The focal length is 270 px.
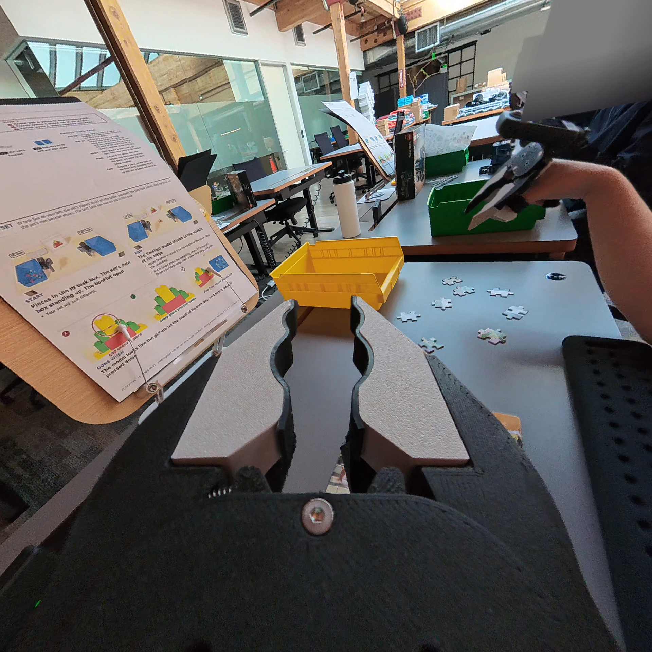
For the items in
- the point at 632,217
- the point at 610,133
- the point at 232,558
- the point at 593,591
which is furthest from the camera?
the point at 610,133

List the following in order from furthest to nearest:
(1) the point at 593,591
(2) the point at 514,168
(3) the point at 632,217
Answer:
(2) the point at 514,168 > (3) the point at 632,217 > (1) the point at 593,591

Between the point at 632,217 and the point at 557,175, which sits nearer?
the point at 632,217

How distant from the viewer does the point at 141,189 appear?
415mm

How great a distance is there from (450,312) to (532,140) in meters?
0.308

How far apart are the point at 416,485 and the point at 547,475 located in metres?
0.360

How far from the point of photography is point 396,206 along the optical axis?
1225 millimetres

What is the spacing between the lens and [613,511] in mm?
260

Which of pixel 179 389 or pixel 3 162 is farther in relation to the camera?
pixel 3 162

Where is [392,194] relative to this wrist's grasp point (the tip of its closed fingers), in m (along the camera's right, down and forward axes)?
(0.341, -0.660, 1.252)

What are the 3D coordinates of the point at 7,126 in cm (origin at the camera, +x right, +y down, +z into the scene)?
(-41.8, -26.2, 36.0)

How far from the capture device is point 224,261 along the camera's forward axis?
50.1cm

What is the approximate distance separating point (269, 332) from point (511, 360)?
0.471m

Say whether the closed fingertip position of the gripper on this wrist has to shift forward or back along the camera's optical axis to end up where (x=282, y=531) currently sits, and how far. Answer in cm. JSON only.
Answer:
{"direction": "back", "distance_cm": 10.5}

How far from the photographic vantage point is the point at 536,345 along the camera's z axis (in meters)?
0.456

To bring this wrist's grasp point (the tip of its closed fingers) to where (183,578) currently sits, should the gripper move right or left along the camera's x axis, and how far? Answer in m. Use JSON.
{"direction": "left", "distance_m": 0.022}

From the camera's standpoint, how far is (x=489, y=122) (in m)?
1.983

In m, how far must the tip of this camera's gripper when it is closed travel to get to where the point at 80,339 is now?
0.355

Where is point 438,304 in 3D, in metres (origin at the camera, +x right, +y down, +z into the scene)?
(0.251, -0.047, 0.609)

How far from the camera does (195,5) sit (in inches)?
161.91

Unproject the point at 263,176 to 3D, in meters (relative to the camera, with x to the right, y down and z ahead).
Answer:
(-0.742, -1.782, 3.259)

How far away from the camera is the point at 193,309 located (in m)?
0.442

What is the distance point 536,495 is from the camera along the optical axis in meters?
0.056

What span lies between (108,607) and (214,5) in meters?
6.971

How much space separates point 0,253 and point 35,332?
0.300ft

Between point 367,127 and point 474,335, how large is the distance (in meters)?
1.300

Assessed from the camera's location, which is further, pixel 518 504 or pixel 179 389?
pixel 179 389
